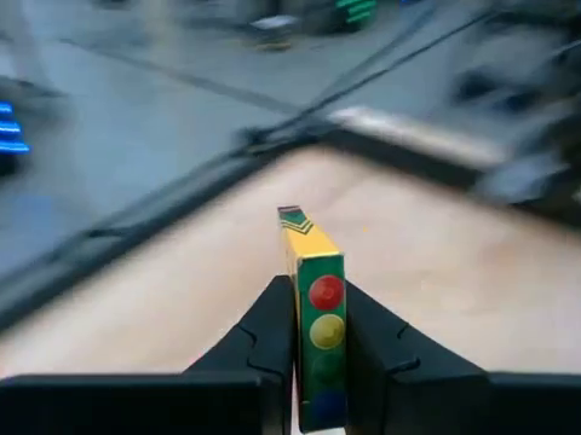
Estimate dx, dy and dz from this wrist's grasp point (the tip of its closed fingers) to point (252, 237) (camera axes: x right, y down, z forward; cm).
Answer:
(-5.1, 0.4, 36.1)

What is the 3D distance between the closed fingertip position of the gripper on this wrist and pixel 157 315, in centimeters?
30.5

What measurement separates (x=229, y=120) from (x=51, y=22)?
2.667m

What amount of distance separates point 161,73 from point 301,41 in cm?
170.7

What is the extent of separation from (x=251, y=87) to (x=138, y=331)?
3.206 metres

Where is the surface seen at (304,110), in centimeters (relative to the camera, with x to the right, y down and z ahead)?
(10.1, -81.2, 299.2)

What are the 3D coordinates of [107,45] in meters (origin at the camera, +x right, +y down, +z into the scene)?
(-1.931, -1.816, 4.018)

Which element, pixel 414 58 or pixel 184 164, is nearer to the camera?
pixel 184 164

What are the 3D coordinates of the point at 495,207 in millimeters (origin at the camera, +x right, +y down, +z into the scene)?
(270, -13, 530)

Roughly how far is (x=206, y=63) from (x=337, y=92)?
4.615 feet

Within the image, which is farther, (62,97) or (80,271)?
(62,97)

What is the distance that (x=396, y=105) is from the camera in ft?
9.922

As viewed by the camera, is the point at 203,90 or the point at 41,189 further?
the point at 203,90

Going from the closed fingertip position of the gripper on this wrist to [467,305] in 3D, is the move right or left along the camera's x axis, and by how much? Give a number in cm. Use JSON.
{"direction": "right", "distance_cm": 17.2}

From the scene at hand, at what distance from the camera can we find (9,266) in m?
1.578

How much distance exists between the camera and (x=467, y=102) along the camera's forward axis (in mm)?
3050

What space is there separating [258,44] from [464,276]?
4356mm

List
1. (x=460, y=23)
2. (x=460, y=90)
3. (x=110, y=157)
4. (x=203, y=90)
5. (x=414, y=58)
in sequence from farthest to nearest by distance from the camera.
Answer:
1. (x=460, y=23)
2. (x=414, y=58)
3. (x=203, y=90)
4. (x=460, y=90)
5. (x=110, y=157)

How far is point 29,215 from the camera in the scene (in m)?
1.860

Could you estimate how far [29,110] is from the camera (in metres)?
2.786

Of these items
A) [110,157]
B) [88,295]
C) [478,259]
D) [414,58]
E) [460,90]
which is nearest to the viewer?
[88,295]

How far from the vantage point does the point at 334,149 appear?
0.635 meters

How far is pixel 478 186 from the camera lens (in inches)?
21.28

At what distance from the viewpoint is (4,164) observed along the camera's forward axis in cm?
208.5

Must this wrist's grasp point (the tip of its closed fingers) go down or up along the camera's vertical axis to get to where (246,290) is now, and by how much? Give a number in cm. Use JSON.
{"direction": "down", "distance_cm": 5.6}

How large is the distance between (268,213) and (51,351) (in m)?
0.282

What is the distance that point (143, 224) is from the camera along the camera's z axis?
45.8 cm
